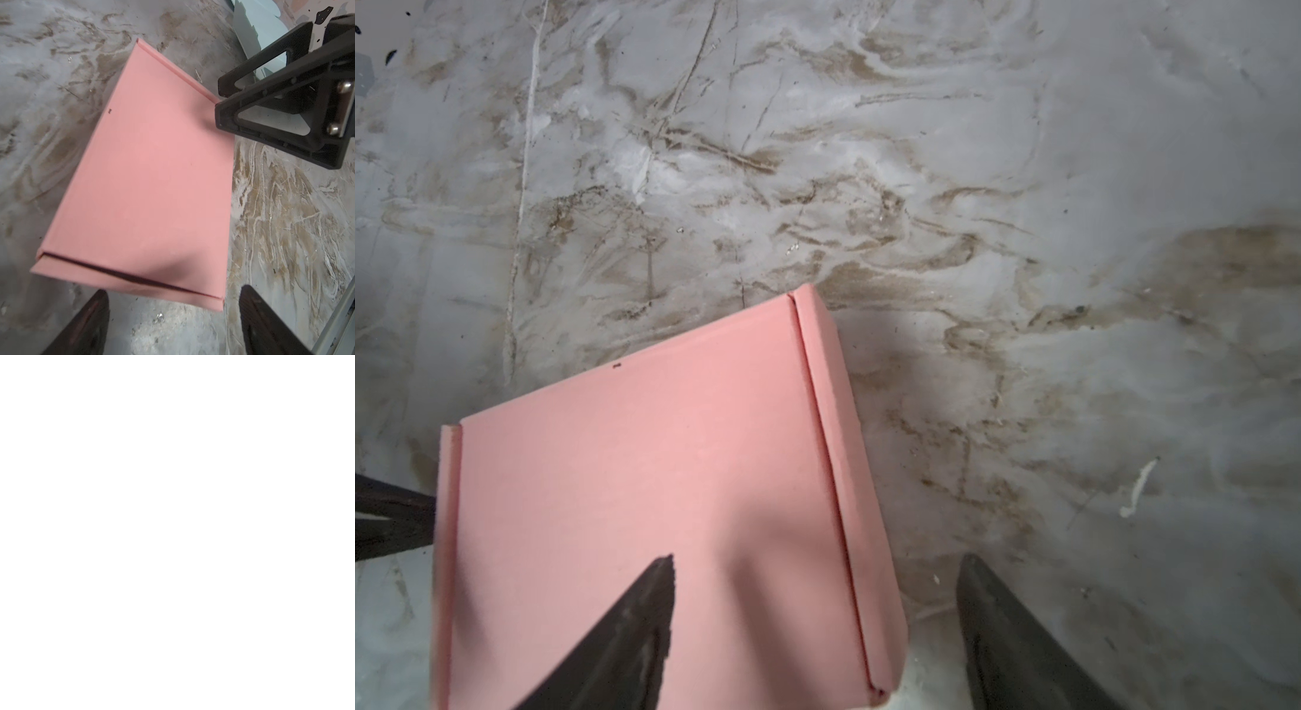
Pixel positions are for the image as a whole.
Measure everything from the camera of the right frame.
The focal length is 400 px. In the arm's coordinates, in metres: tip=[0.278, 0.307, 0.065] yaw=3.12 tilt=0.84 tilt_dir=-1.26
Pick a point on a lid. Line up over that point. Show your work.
Lid: at (637, 480)
Going straight down, the gripper lands at: (819, 573)
Error right in the picture ≈ -0.058 m
Error up in the picture ≈ 0.022 m
Picture right, in the arm's axes = (cos(yaw), sin(yaw)) = (cos(3.12), sin(3.12)) = (-1.000, 0.022)
Picture up, in the arm's axes = (-sin(yaw), cos(yaw)) = (-0.022, -1.000)
Move = error right * picture right + error up * picture up = -0.058 * (-1.000, 0.022) + 0.022 * (-0.022, -1.000) = (0.058, -0.023) m
Target = tip + move = (0.278, 0.307) + (0.058, -0.023) = (0.336, 0.284) m
Length of the move = sqrt(0.058^2 + (-0.023)^2) = 0.062 m
Already lined up (within 0.02 m)? 0.062 >= 0.02, so no
